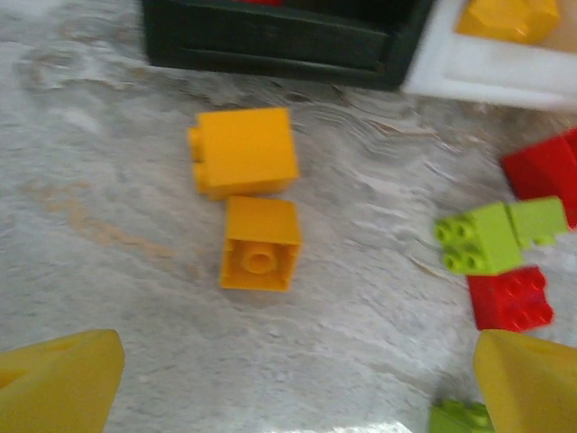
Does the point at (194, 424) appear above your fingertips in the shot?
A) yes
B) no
B)
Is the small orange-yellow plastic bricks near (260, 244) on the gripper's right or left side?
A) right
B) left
B)
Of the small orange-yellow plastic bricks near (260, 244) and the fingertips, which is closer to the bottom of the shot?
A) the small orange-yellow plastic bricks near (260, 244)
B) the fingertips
B)
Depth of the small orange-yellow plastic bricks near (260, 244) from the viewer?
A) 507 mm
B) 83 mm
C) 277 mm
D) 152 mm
D)
